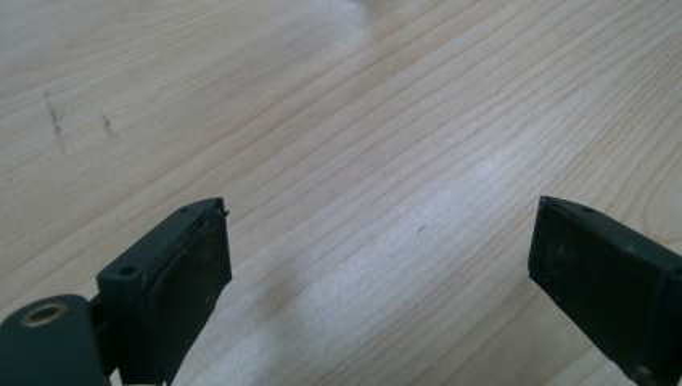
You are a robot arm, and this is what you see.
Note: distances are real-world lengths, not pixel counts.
From the point at <45, 258>, how far is the point at <518, 319>? Roughly is fine. Tell me briefly.
approx 174 millimeters
From where this photo was taken, how far away is the point at <518, 319>? Roughly is fine. Answer in a sentence.
The point at <518, 319> sits about 112 millimeters away.
Please tell me the depth of the point at <277, 94> as seen from the camera. Roughly is fine. Answer in a sentence.
I'd say 158 millimeters.
Need depth of the point at <639, 293> from the camera. Roughly is fine. Tell me briefly.
Approximately 66 millimeters.
The point at <26, 82> nearer to the lens than the point at <309, 201>?
no
Is the point at <579, 280> at less than 200 millimeters from the camera?
yes
If I drew a straight line from the point at <579, 280> to the point at <26, 82>, how long would it be? Roughly is fine. Tell me briefly.
approx 243 millimeters
